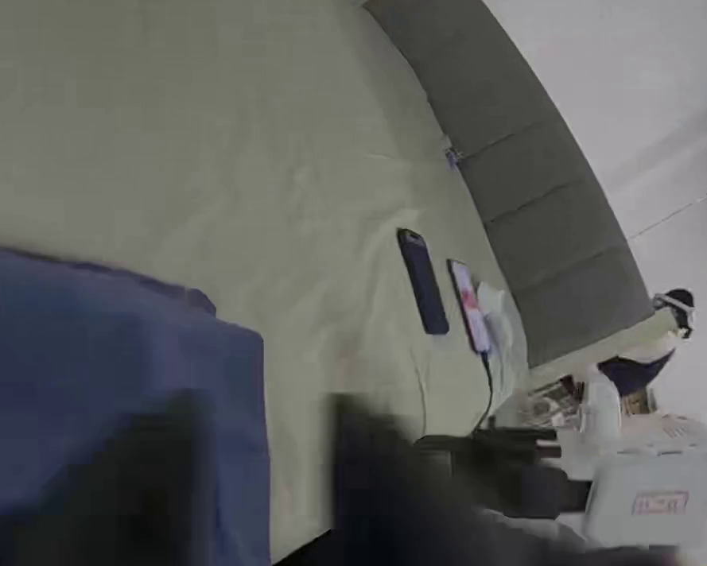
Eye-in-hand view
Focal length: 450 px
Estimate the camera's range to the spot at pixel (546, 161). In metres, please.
I'd estimate 0.929 metres.

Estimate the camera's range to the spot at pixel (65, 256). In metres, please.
I'd estimate 0.195 metres.

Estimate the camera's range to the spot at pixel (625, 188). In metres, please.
I'd estimate 4.268 metres.

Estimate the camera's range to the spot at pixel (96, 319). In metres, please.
I'd estimate 0.186 metres.

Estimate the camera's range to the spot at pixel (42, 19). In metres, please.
I'd estimate 0.210 metres.

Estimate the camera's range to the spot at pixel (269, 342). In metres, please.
I'd estimate 0.317 metres.

